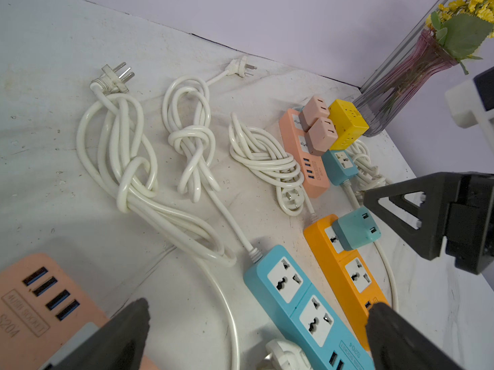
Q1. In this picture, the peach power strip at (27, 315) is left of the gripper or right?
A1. left

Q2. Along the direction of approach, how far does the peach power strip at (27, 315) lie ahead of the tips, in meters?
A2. 0.032

